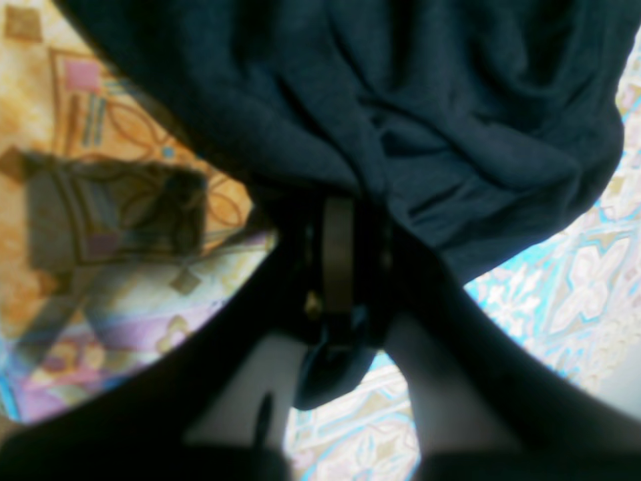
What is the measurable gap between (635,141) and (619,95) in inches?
1.67

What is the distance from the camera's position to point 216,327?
0.223ft

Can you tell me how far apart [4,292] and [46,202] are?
0.028 meters

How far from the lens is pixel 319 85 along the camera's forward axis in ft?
0.329

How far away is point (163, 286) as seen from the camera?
12.2 cm

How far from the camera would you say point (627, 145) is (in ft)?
0.684

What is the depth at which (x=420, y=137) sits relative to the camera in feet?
0.401

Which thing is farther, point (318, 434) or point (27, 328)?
point (318, 434)

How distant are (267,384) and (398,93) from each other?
9.1cm

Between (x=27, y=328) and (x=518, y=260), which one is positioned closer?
(x=27, y=328)

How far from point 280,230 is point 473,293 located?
4.74 inches

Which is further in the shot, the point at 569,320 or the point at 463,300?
the point at 569,320

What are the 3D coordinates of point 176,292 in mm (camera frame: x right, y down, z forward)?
(-47, 17, 124)

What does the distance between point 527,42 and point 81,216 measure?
0.152m

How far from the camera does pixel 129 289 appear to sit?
0.118m

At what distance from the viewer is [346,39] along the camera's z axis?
104 millimetres

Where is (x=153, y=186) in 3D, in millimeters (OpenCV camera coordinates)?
(-48, -16, 111)

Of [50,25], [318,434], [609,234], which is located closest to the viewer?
[50,25]

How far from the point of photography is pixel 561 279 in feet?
0.746

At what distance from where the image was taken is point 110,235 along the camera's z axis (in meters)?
0.110

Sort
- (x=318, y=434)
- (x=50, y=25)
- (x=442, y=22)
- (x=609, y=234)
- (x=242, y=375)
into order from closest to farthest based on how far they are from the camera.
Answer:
1. (x=242, y=375)
2. (x=50, y=25)
3. (x=442, y=22)
4. (x=318, y=434)
5. (x=609, y=234)

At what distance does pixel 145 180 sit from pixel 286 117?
45mm

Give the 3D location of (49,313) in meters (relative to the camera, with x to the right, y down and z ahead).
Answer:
(-0.077, 0.021, 0.111)
